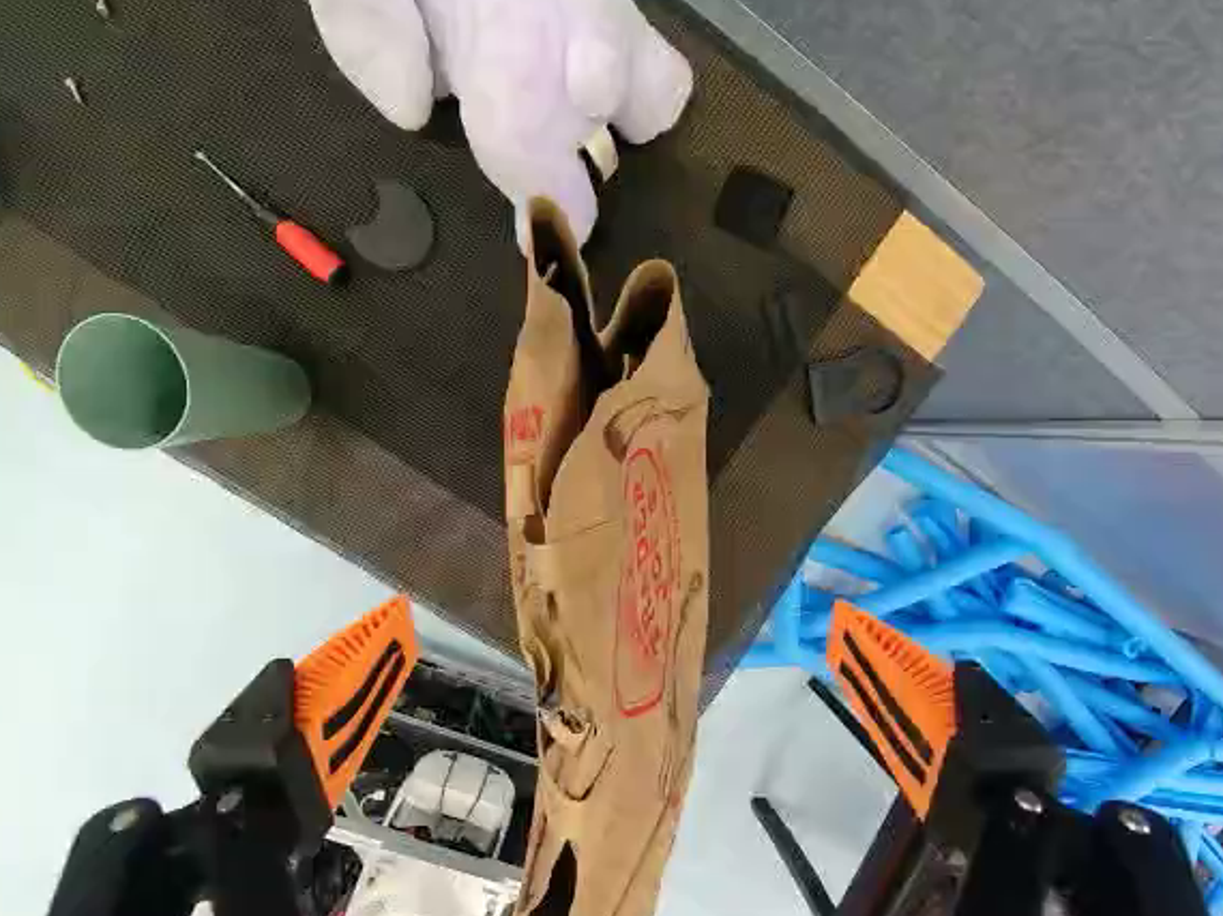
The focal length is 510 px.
> Jaw opening for the green cup at <142, 385>? I need it in millimeters.
~78mm
> Which is farther from the spot the photo was taken from, the brown paper bag at <595, 526> or the green cup at <142, 385>?
the green cup
> What is the true 3D distance from the green cup at <142, 385> to the brown paper bag at <595, 526>? I need it in millimeters.
~390mm
